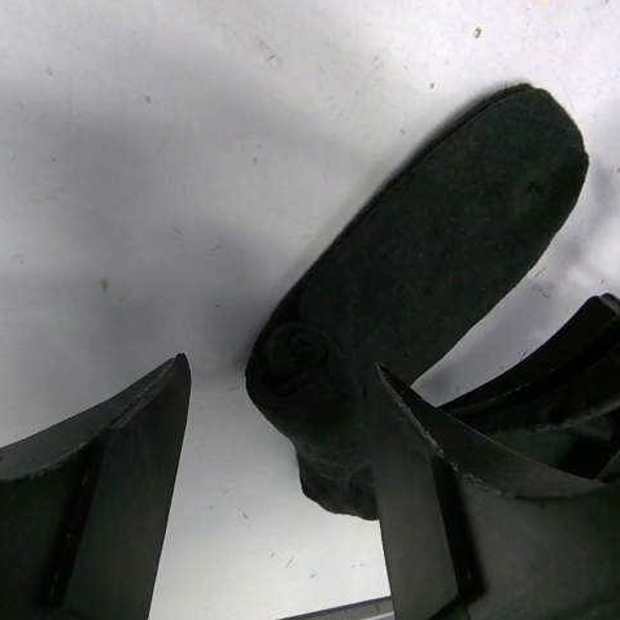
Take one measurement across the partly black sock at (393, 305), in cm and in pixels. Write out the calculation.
True span ≈ 16.2 cm
Endpoints: (299, 454), (533, 88)
Span in pixels = √((533 − 299)² + (454 − 88)²) = 434 px
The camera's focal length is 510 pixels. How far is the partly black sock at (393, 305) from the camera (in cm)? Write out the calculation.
Depth = focal length × true span / span in pixels = 510 × 16.2 / 434 = 19.0 cm
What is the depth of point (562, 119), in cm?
19.8
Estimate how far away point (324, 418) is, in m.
0.182
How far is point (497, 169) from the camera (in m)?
0.192
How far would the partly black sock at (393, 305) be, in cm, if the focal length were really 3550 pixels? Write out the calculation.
Depth = focal length × true span / span in pixels = 3550 × 16.2 / 434 = 132.5 cm
